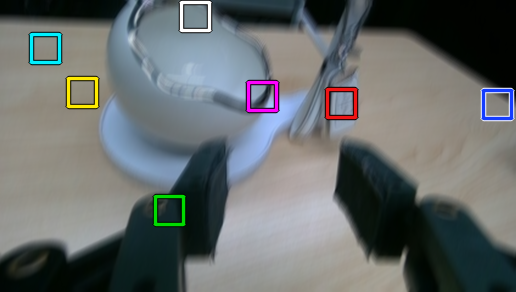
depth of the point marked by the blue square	47 centimetres.
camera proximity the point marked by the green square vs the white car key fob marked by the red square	The point marked by the green square.
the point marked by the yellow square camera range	28 centimetres.
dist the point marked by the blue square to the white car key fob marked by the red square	40 centimetres.
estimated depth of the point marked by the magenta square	22 centimetres.
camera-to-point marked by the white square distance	24 centimetres.
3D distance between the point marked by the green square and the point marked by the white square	23 centimetres.
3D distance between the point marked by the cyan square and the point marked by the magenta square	29 centimetres.
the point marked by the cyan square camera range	32 centimetres.
